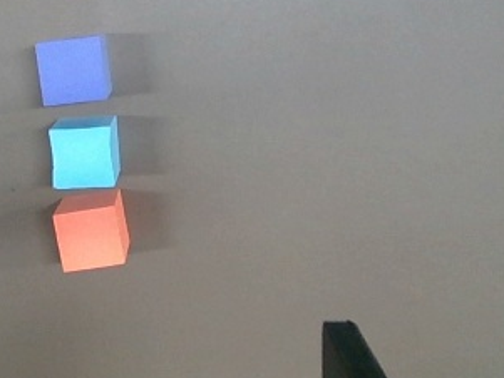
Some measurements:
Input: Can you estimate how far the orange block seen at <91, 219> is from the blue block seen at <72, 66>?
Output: around 15.2 centimeters
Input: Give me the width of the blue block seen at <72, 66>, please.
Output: around 6.8 centimeters
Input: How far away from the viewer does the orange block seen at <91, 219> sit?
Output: around 63.2 centimeters
